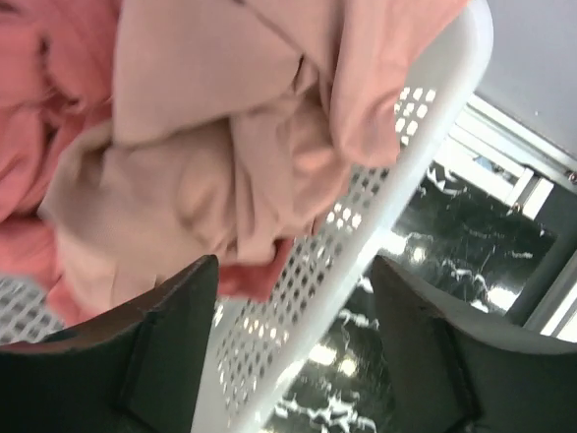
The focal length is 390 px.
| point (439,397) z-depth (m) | 0.08 |
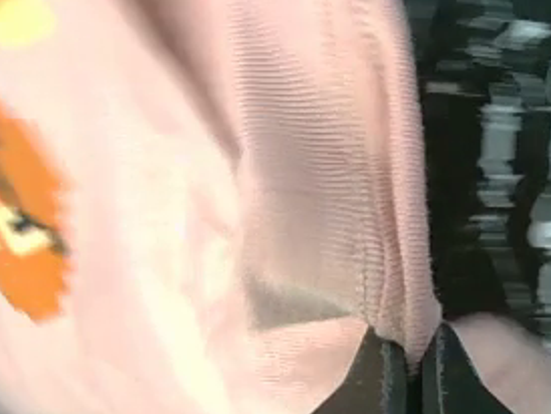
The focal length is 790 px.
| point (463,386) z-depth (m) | 0.11 |
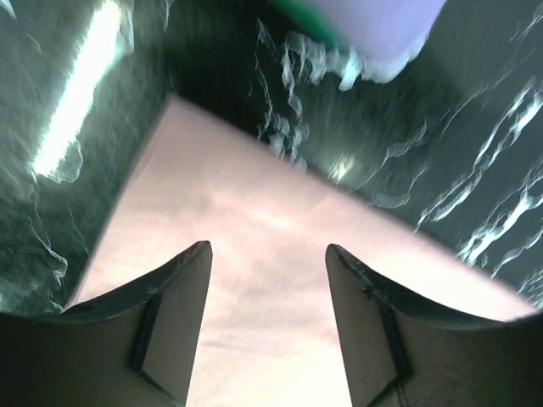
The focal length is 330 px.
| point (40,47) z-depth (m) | 0.12 |
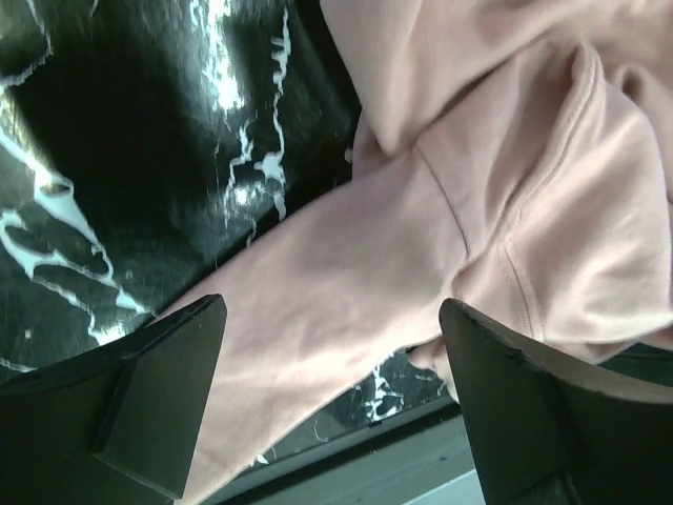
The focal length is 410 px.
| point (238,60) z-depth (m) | 0.12 |
